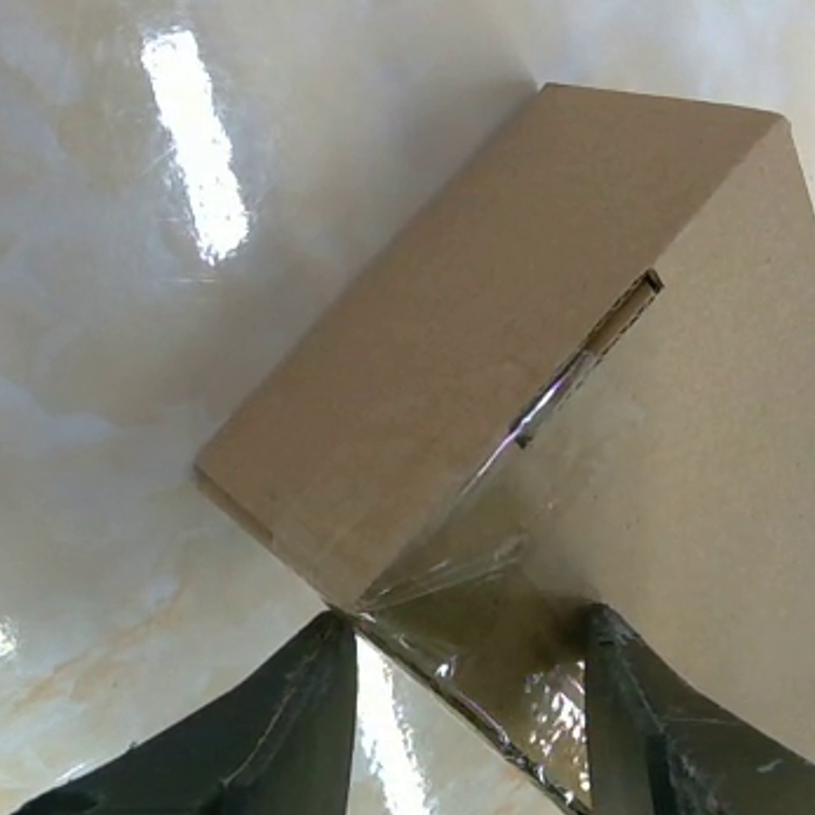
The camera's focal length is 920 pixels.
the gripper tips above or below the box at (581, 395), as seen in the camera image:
Below.
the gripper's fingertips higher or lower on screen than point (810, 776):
Higher.
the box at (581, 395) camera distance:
124 mm.
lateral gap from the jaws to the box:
15 mm right.
